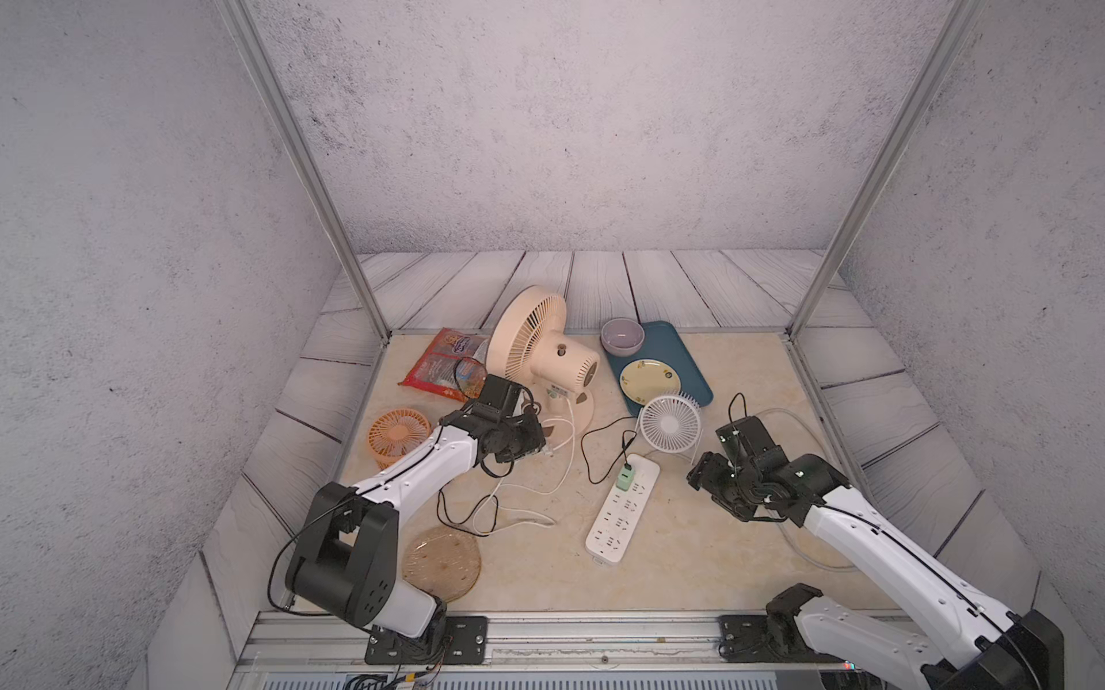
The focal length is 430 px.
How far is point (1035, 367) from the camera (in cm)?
62.8
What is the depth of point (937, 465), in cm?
79.7
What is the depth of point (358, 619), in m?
0.43
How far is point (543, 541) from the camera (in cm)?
85.9
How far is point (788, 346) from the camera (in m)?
1.23
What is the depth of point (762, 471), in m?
0.59
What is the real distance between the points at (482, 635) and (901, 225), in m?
1.12
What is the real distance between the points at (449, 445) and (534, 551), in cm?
38.4
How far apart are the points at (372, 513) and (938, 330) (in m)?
0.97
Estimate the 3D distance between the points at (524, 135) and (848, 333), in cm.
87.8
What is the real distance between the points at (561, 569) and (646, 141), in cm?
86.6
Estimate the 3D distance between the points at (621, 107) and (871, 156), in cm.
53.6
